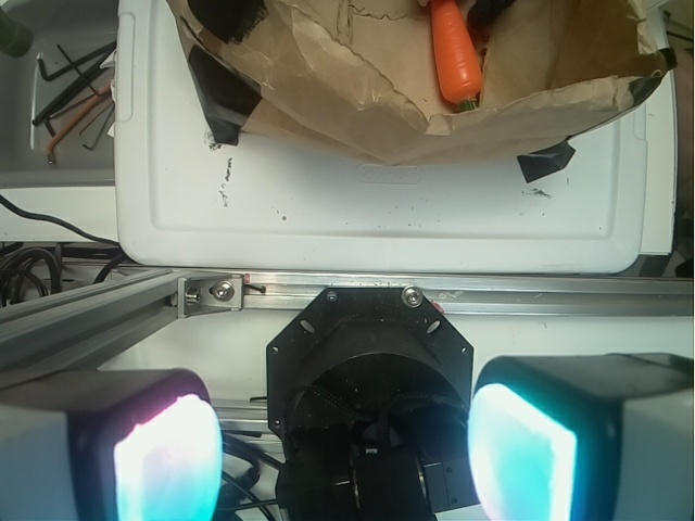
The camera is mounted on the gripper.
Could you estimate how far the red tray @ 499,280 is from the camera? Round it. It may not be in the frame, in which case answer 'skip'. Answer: skip
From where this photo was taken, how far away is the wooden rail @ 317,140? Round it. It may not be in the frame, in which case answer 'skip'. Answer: skip
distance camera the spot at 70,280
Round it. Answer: Somewhere near 0.30 meters.
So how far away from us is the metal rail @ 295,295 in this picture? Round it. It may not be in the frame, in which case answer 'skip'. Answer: It's 0.29 meters away.
